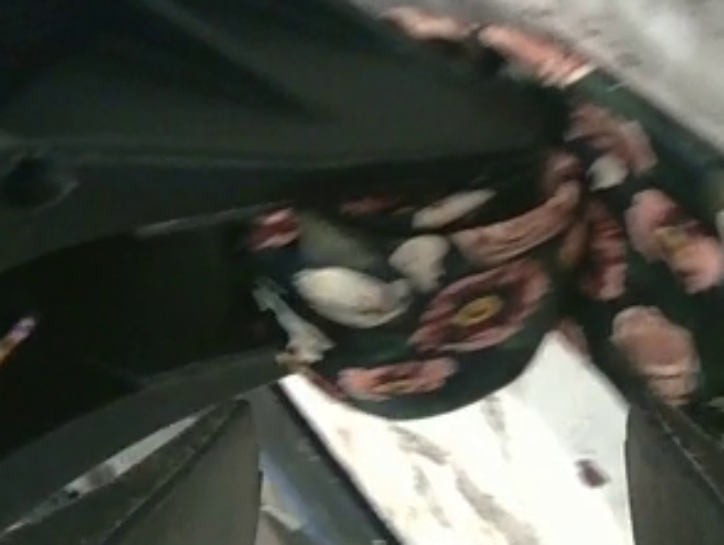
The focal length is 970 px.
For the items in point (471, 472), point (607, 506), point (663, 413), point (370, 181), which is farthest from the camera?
point (471, 472)

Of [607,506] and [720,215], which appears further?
[607,506]

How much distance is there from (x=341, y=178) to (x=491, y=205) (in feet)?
0.08

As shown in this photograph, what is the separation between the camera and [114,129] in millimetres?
151

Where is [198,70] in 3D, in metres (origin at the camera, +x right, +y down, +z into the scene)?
(-0.026, -0.032, 0.159)

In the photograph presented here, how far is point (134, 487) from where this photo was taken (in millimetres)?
110

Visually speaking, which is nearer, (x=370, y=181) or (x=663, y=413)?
(x=663, y=413)

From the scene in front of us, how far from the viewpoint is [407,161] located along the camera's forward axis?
150 millimetres

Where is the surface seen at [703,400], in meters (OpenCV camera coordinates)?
(0.058, 0.022, 0.160)

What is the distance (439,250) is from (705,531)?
70 mm

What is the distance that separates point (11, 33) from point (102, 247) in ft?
0.16

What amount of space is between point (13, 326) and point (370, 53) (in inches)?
3.21

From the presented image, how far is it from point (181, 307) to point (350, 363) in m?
0.04

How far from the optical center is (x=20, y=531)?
0.326ft

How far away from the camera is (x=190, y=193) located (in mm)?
147

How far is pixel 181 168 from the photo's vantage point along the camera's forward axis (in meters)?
0.14

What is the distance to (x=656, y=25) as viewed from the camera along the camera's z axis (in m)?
0.14

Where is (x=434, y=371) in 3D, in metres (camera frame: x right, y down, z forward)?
(0.012, 0.016, 0.161)

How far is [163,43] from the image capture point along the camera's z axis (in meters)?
0.16

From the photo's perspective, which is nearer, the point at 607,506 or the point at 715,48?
the point at 715,48

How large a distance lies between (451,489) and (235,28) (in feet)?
0.54

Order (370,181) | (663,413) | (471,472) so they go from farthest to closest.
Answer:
(471,472), (370,181), (663,413)

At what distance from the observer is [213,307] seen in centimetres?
18.4
